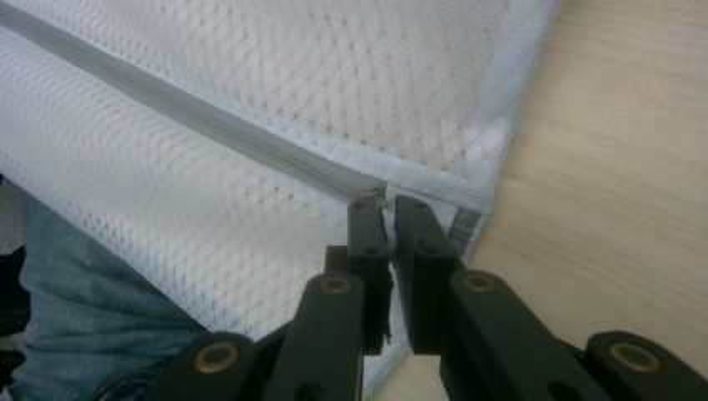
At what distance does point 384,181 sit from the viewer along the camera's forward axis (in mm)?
145

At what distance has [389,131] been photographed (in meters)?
0.143

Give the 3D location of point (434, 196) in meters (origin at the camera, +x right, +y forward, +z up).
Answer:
(0.030, 0.132, 0.001)

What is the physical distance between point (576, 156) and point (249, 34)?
5.83 inches

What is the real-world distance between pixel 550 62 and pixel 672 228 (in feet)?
0.207

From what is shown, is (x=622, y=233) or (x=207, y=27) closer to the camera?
(x=622, y=233)

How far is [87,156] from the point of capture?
0.688 ft

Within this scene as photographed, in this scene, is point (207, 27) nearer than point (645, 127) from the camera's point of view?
No

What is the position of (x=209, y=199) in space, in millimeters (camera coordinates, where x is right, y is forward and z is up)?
(-72, 180, 0)

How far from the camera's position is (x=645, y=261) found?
11.2cm

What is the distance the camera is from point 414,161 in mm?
137

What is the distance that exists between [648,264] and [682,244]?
0.034 feet

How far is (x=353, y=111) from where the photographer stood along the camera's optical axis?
5.98 inches

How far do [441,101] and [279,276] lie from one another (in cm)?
10.5

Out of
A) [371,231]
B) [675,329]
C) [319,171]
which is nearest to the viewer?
[371,231]

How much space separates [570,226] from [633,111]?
4.0 centimetres

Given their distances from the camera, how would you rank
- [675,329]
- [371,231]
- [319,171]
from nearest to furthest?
[371,231]
[675,329]
[319,171]

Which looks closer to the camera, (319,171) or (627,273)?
(627,273)

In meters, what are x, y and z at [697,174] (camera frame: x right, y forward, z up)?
(0.101, 0.105, 0.008)

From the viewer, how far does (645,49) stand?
0.111m

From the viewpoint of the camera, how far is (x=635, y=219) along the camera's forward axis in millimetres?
112

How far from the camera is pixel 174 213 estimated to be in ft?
0.627

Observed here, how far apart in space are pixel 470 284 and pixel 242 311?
135 mm
